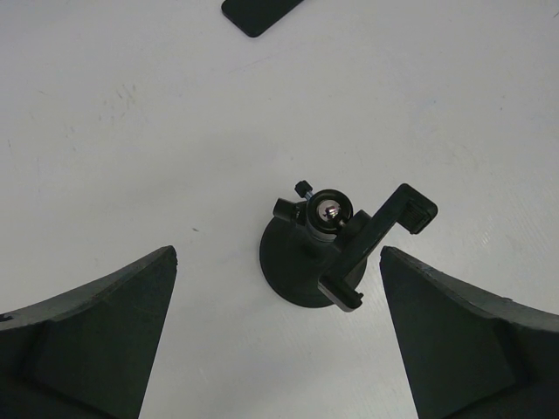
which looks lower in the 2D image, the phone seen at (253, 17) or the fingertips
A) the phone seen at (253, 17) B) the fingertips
B

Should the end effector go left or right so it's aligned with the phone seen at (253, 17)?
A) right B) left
B

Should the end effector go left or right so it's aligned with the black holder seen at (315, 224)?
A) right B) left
A

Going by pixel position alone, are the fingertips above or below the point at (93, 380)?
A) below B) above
B

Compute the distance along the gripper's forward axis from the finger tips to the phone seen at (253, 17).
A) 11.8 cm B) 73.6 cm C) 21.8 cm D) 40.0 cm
D

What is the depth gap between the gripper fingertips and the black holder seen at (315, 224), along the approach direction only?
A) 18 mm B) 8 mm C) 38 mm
C

